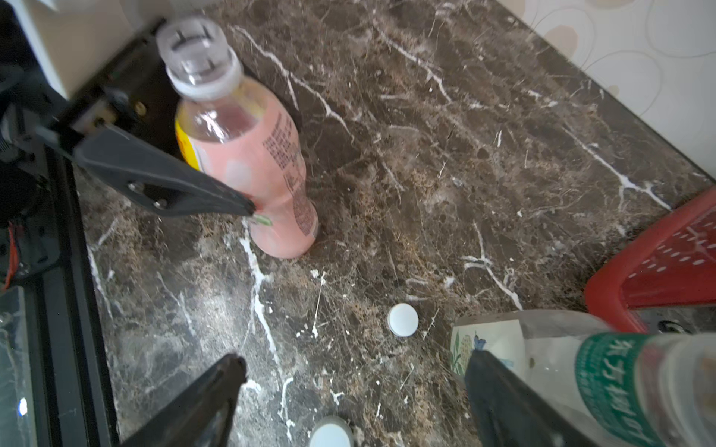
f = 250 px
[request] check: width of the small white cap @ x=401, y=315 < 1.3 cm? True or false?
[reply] false
